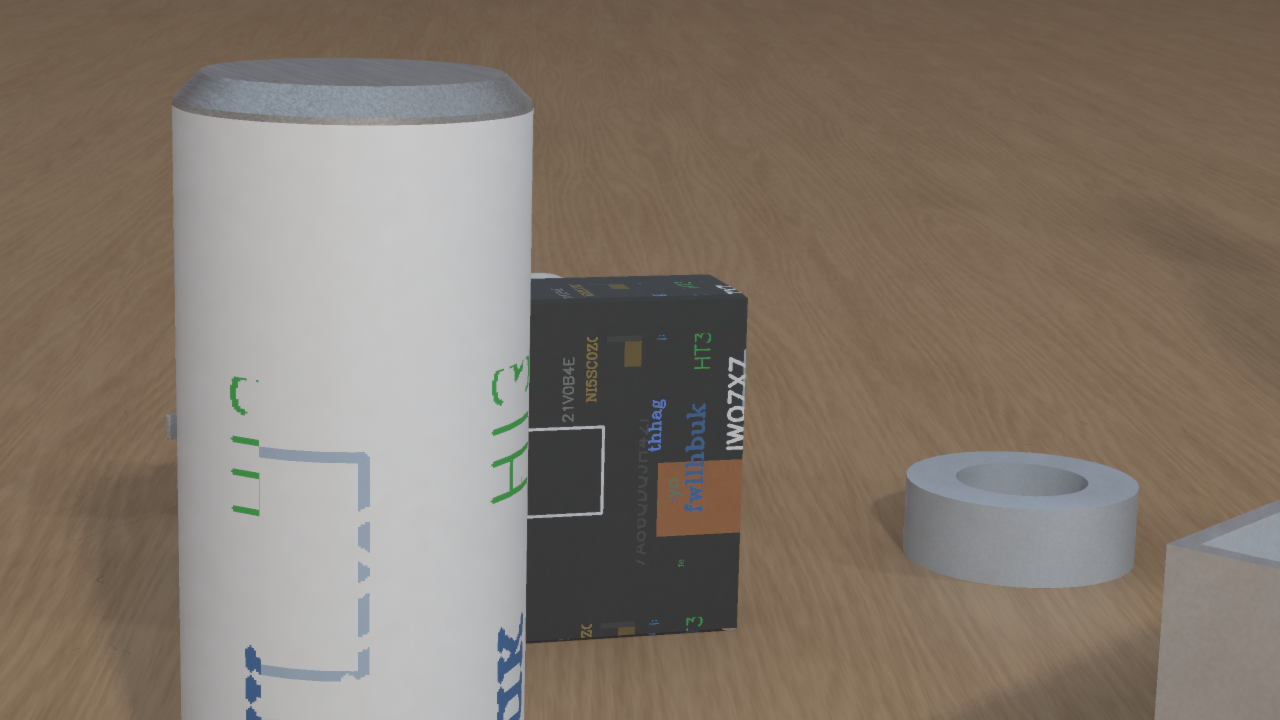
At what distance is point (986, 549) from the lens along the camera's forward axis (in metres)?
0.574

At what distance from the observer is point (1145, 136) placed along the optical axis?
4.955 ft

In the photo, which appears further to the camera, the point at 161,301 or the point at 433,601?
the point at 161,301

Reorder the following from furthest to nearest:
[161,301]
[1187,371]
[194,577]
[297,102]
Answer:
[161,301], [1187,371], [194,577], [297,102]

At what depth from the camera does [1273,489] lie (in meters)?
0.668

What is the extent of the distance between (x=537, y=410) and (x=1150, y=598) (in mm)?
156

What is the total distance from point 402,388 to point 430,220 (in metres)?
0.024

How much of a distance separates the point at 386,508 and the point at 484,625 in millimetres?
26

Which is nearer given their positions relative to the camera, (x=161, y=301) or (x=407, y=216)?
(x=407, y=216)

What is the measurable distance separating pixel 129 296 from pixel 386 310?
58.4 cm

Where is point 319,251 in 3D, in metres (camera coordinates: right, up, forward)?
(-0.045, 0.015, 0.341)

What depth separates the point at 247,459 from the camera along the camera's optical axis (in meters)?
0.350

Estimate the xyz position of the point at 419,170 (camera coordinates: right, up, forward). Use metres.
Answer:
(-0.031, 0.026, 0.341)

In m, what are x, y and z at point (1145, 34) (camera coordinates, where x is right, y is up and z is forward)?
(0.492, 0.317, 2.386)

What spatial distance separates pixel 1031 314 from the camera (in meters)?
0.915

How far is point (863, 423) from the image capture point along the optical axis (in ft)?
2.408

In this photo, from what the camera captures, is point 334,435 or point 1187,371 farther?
point 1187,371

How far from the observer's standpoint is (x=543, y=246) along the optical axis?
104.2 cm

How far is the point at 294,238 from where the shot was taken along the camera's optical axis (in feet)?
1.118

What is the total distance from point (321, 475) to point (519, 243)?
0.147ft

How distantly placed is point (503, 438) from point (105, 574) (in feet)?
0.765

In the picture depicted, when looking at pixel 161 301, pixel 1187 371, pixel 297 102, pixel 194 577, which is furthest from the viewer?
pixel 161 301

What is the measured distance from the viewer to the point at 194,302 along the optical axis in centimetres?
35.3
